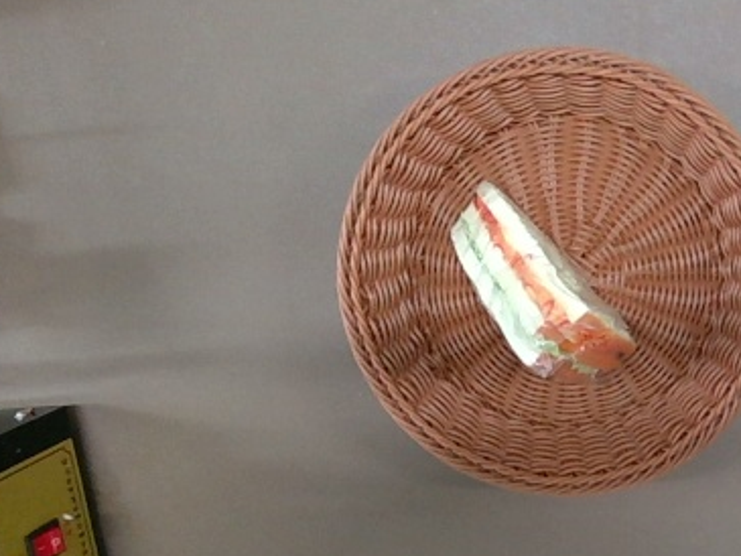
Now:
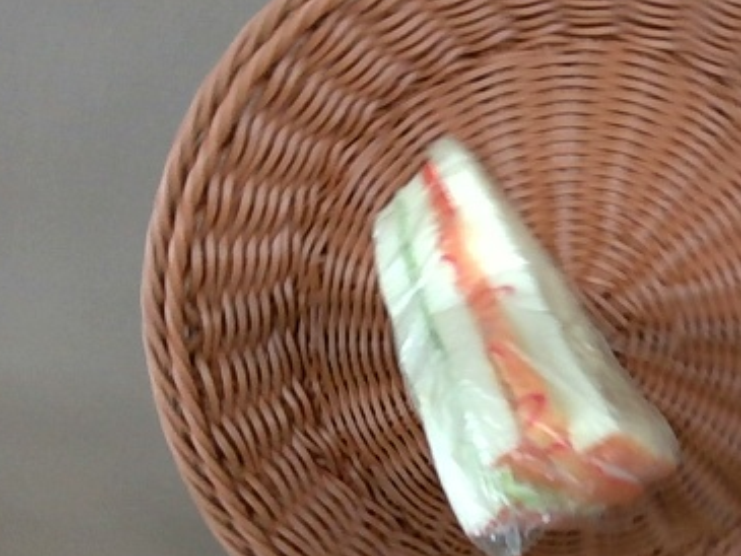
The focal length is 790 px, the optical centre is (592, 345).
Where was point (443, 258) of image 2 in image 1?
[494, 246]
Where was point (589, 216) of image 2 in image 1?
[568, 213]
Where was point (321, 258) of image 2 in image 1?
[422, 257]
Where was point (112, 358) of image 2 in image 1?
[307, 330]
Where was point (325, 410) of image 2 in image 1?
[434, 343]
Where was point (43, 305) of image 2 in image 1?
[266, 305]
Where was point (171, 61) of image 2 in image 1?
[325, 158]
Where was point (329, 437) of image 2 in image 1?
[438, 358]
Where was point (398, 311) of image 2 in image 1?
[475, 276]
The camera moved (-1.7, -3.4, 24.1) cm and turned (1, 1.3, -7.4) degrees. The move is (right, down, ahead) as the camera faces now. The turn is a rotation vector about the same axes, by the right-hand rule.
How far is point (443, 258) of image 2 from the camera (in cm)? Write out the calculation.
In image 1: (494, 246)
Lens distortion: small
Corrected for the turn = (494, 246) rotated by (-1, -1.3, 7.4) degrees = (489, 247)
Parallax in x = 489 - 443 = 46 px
Pixels from centre = 489 - 592 = -103 px
Depth = (focal length * move right - pixels from centre * move ahead) / parallax = (790 * (-1.7) - (-103) * 24.1) / 46 = (-1343 - (-2482.3)) / 46 = 1139.3 / 46 = 24.8 cm
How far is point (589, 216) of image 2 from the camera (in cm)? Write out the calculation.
In image 1: (568, 213)
Lens distortion: small
Corrected for the turn = (568, 213) rotated by (-1, -1.3, 7.4) degrees = (566, 224)
Parallax in x = 566 - 589 = -23 px
Pixels from centre = 566 - 592 = -26 px
Depth = (focal length * move right - pixels from centre * move ahead) / parallax = (790 * (-1.7) - (-26) * 24.1) / (-23) = (-1343 - (-626.6)) / (-23) = -716.4 / (-23) = 31.1 cm
